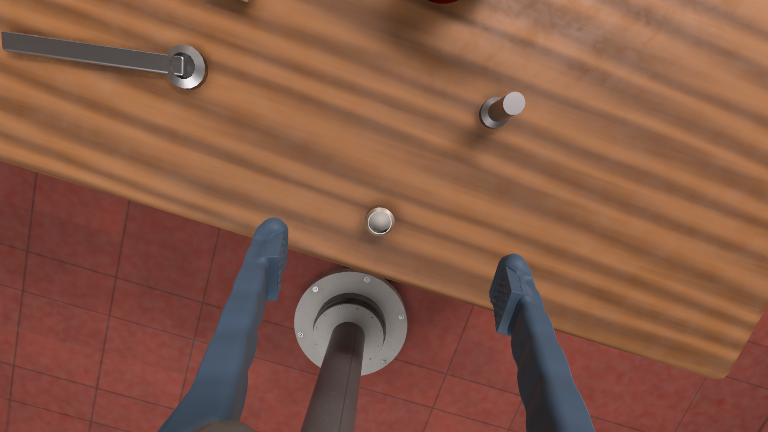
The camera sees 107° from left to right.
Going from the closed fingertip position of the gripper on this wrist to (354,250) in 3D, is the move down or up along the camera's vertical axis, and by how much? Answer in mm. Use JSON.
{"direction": "down", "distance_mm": 30}

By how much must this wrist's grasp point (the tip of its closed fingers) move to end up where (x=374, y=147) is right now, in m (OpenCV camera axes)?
(-0.019, -0.131, 0.265)

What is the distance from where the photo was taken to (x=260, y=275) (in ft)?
0.395

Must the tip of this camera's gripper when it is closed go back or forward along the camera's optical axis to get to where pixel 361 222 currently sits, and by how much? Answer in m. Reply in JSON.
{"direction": "forward", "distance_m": 0.284}

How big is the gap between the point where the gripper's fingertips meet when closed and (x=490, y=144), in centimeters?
33.6

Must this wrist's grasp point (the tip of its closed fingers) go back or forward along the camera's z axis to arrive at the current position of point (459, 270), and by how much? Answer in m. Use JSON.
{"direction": "forward", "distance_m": 0.297}

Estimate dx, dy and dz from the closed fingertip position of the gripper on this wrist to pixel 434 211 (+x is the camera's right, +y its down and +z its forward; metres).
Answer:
(0.076, -0.033, 0.281)

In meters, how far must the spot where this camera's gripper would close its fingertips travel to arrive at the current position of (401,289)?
1.249

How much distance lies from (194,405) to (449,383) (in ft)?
5.432

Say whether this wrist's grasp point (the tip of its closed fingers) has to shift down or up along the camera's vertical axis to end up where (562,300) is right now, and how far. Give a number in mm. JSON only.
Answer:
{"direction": "down", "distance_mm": 116}

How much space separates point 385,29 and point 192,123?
0.321 metres

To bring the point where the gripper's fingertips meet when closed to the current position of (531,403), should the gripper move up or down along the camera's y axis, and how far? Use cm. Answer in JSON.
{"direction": "down", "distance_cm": 3.7}

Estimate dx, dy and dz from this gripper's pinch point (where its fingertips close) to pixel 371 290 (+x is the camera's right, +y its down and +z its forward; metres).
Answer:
(-0.063, 0.320, 1.156)

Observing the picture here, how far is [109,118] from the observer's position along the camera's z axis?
43.4 centimetres

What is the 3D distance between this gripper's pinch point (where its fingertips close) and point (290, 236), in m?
0.328

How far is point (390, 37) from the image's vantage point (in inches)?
16.31

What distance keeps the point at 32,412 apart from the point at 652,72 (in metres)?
2.770

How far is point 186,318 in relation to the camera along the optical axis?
1406 millimetres

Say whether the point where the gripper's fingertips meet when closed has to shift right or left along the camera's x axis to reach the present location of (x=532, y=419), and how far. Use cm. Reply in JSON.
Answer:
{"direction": "right", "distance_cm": 4.3}

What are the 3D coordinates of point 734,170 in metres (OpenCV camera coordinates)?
(0.544, -0.071, 0.444)
